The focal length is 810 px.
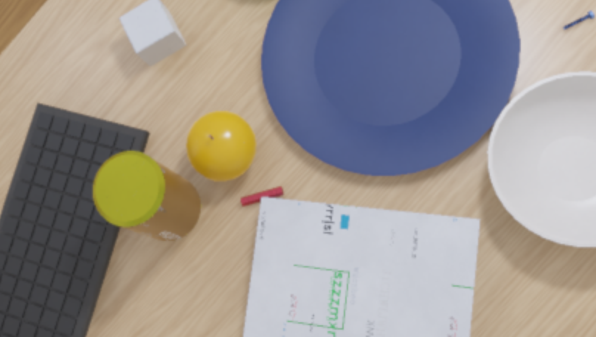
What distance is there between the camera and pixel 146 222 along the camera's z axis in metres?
0.677

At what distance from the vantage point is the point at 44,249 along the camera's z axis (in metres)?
0.790

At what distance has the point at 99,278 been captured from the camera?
2.553 feet

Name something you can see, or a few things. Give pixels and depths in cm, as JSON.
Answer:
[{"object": "cube", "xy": [152, 31], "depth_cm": 78.6}, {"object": "bowl", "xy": [586, 158], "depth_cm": 74.0}, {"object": "plate", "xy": [390, 55], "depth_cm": 78.5}]

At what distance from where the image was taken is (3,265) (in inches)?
31.18

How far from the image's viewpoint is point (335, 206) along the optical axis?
2.419 feet

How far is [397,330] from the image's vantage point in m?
0.708
